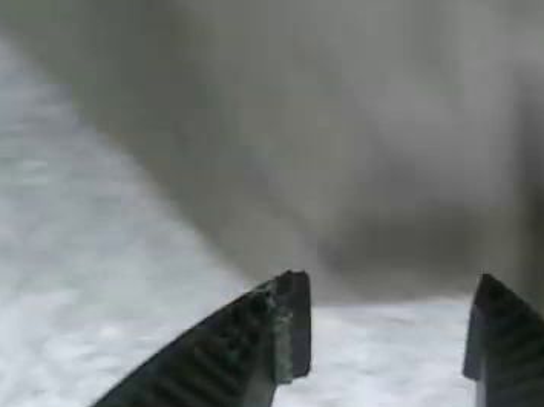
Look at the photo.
Q1. How far from the camera would you say the olive shirt located at (386, 14) is?
[A] 237 mm [B] 118 mm
A1. [B]

Q2. Pixel (88, 141) — depth?
[A] 73 mm [B] 147 mm
A2. [B]

Q3. What's the distance to pixel (232, 349) from the camera position?
[A] 112 mm [B] 80 mm [C] 57 mm [D] 158 mm
A3. [A]

Q4. Distance of the olive shirt located at (386, 14) relative to pixel (31, 87)?
[A] 22 mm [B] 71 mm [C] 40 mm [D] 12 mm
A4. [B]

Q5. Between pixel (313, 109) and pixel (434, 213), how far is it?
[A] 155 mm [B] 73 mm [C] 329 mm [D] 34 mm
A5. [D]

Q6. How far off is pixel (434, 213) from whoever took this picture?
[A] 141 mm [B] 92 mm
A6. [A]

Q7. Pixel (88, 141) to pixel (123, 153), how far? Roughly is fine.
A7. 7 mm

